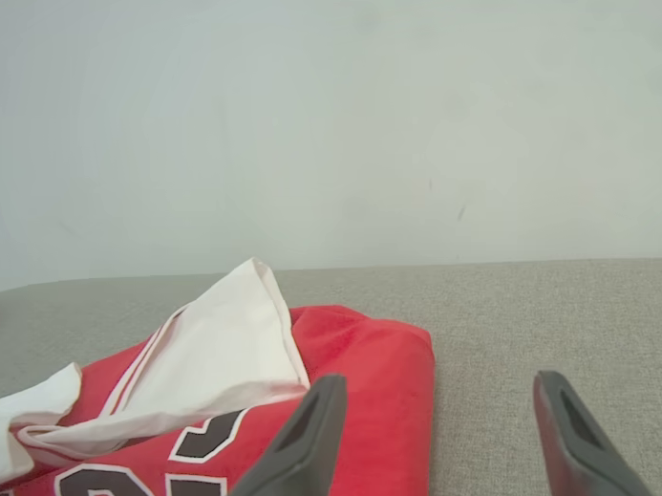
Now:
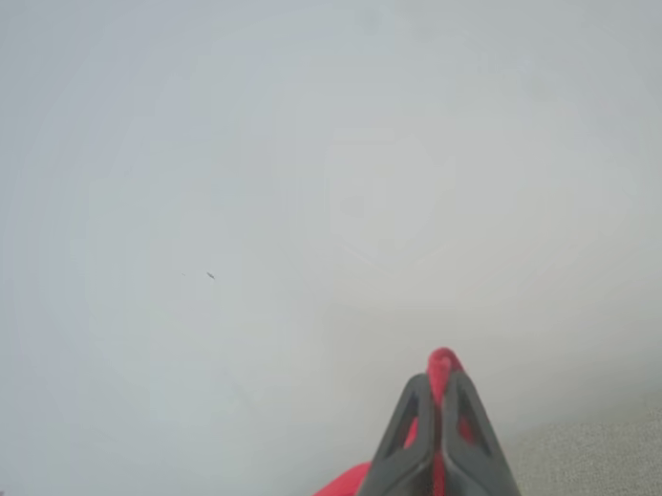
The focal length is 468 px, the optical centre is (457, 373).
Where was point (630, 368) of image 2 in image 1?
[631, 255]
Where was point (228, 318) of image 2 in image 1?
[263, 35]
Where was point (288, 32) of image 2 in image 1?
out of view
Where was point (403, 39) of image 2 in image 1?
out of view
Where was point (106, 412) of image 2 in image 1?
[78, 97]
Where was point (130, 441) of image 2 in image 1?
[92, 142]
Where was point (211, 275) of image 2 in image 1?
out of view
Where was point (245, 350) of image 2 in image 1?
[266, 80]
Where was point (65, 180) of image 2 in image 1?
out of view
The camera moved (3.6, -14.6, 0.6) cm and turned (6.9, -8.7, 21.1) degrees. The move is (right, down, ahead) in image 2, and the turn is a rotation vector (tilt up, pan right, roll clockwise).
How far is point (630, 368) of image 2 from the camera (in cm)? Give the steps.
Same point in image 1: (631, 255)
Lens distortion: small
Without the rotation = (631, 255) rotated by (-6.9, 8.7, -21.1) degrees = (661, 238)
Disparity in y = 238 − 368 = -130 px
Pixels from centre = 238 − 373 = -135 px
Depth = (focal length × move down − pixels from centre × move ahead) / disparity = (468 × (-14.6) − (-135) × 0.6) / (-130) = (-6832.8 − (-81)) / (-130) = -6751.8 / (-130) = 51.9 cm
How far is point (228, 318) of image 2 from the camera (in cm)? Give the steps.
Same point in image 1: (263, 35)
Lens distortion: too large to triangulate
Depth ≈ 53.8 cm
